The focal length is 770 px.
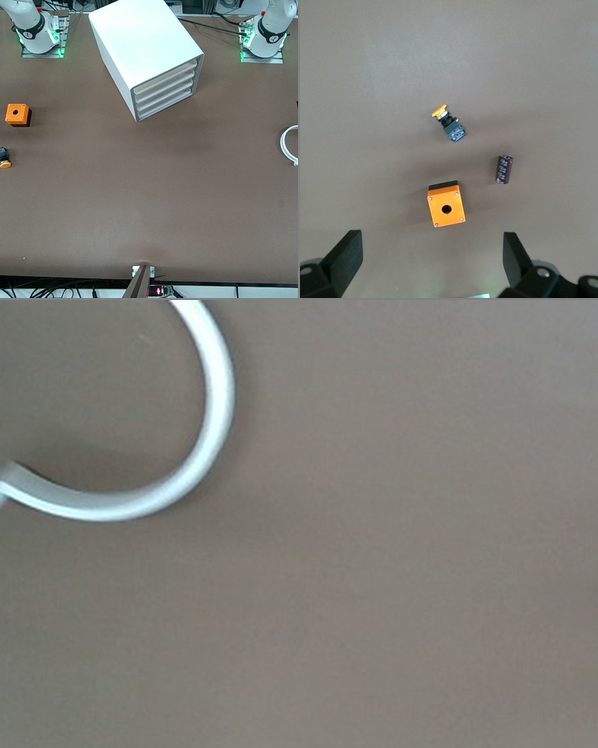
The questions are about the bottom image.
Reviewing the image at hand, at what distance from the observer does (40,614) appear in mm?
537

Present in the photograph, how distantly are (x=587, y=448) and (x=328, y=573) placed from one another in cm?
18.8

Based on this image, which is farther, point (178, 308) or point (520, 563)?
point (520, 563)

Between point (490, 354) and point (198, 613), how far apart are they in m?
0.256

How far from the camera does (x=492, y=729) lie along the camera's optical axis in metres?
0.555

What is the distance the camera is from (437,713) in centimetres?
55.2

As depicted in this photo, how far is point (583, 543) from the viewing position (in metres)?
0.497

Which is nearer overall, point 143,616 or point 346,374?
point 346,374

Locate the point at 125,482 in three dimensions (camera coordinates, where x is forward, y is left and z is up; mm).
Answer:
(499, 105, 25)

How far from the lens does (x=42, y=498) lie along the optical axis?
1.605 feet

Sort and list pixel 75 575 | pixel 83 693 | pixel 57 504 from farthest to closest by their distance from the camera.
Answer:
pixel 83 693 > pixel 75 575 > pixel 57 504

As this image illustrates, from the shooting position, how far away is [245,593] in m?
0.524

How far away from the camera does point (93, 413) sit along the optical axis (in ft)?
1.588

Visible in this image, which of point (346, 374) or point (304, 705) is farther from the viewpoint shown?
point (304, 705)

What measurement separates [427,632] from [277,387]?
196mm

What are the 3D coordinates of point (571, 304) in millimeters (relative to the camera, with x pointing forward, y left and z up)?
(442, -162, 131)

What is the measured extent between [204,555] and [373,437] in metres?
0.136

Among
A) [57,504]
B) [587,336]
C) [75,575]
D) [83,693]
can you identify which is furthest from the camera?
[83,693]

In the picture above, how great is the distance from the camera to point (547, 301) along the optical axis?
442 mm

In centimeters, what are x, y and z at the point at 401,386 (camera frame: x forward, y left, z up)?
(46.7, -6.3, 8.4)

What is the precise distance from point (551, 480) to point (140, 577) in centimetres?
27.6

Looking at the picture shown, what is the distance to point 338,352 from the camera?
18.18 inches

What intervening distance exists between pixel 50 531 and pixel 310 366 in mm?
197
